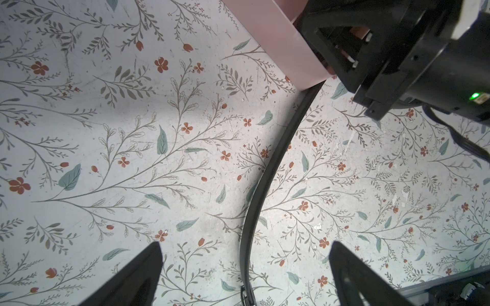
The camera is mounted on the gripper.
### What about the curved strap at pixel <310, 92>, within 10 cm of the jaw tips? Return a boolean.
false

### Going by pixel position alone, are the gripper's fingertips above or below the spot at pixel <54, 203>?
below

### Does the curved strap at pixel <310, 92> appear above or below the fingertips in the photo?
above

